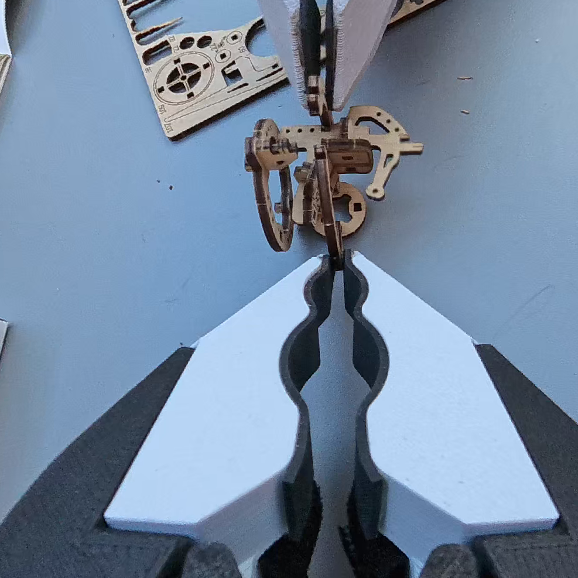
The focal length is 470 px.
### please estimate depth for the punched-out plywood sheet @ column 194, row 79
22.8cm

### What's the distance to the point at column 269, row 539 from the camera position?
7.3cm

### What distance is the point at column 183, row 171 from the camera at?
21.0cm

